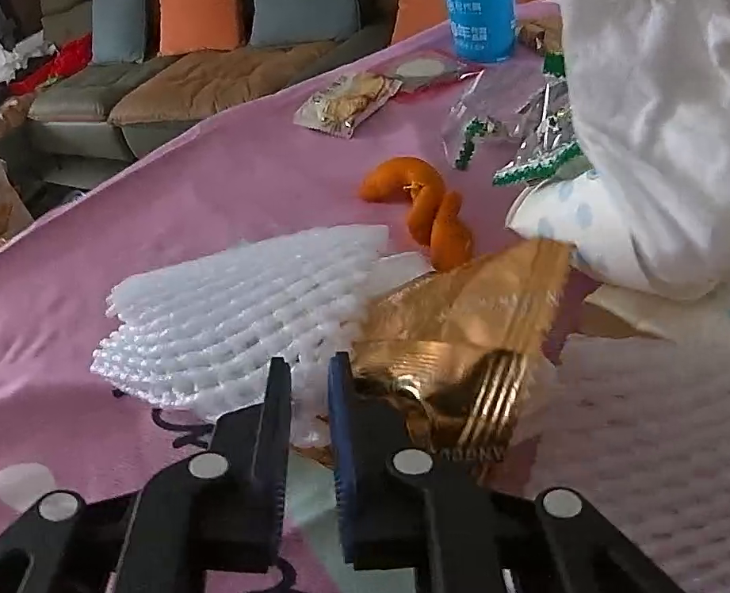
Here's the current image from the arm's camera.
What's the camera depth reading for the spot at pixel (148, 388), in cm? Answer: 14.0 cm
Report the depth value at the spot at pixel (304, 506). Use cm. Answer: 12.9 cm
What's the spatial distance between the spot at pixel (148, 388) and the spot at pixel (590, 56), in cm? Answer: 15.1 cm
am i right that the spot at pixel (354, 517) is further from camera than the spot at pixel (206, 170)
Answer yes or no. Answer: No
